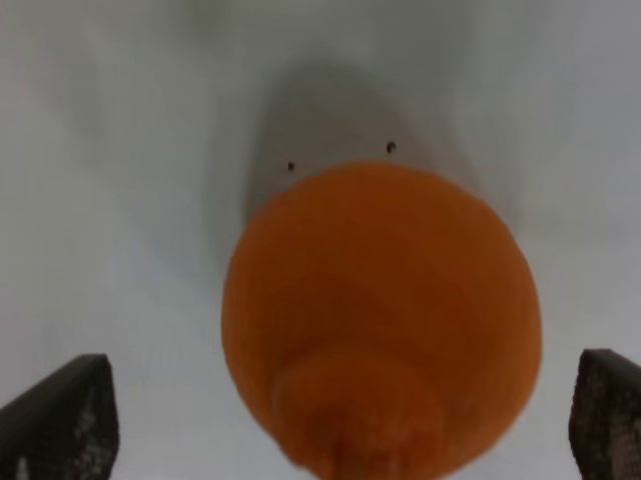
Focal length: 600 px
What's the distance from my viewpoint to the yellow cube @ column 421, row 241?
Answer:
not in frame
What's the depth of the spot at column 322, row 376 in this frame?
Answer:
12.4 cm
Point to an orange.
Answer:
column 380, row 319
